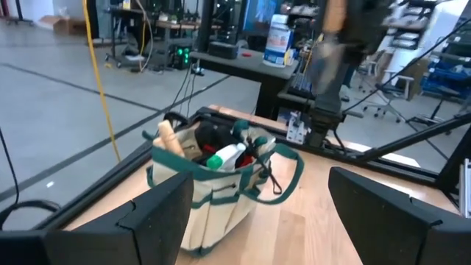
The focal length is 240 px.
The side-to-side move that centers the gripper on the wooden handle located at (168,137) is 10 centimetres to the left.
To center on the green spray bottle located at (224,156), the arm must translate left.
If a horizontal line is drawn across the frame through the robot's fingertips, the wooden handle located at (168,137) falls above it.
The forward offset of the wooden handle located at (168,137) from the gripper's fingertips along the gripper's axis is 20 centimetres.
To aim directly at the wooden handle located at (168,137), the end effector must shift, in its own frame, down.
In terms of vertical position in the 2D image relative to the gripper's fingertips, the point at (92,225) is further down.
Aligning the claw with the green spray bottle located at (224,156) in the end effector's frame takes 3 centimetres to the left and 7 centimetres down.
